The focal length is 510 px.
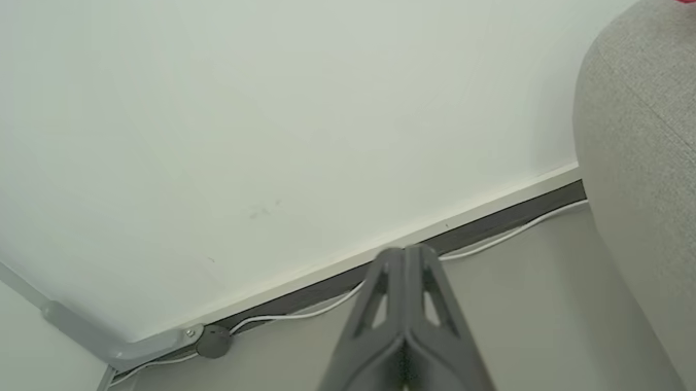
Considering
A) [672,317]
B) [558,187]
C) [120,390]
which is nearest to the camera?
[672,317]

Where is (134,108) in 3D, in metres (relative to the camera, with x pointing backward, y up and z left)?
(-0.635, 0.103, 0.254)

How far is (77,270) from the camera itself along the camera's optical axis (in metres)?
0.791

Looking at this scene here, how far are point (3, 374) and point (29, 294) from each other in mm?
123

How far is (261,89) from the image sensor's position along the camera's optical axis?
2.005 ft

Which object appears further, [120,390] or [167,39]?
[120,390]

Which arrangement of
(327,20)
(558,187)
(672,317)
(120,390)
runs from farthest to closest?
(120,390) > (558,187) > (327,20) > (672,317)

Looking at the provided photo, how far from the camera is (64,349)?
2.618ft

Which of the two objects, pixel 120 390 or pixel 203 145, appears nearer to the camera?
pixel 203 145

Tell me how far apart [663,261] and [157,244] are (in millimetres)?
660

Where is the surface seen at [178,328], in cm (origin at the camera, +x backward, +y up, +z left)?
(-83.5, -21.5, 27.1)

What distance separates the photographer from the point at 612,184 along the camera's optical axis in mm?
348

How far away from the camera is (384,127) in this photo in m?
0.631

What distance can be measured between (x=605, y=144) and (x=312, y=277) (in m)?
0.504

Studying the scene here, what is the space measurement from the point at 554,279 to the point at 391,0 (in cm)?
36.9

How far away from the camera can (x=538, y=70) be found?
57.9 cm

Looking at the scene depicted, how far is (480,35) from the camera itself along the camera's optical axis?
1.840ft

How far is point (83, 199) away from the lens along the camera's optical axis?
0.716 metres

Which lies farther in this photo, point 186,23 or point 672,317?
point 186,23

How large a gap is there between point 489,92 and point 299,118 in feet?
0.751

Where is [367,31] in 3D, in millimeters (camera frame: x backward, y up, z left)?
(-566, 178, -21)

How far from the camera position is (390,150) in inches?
25.59

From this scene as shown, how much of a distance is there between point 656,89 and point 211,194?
549 mm
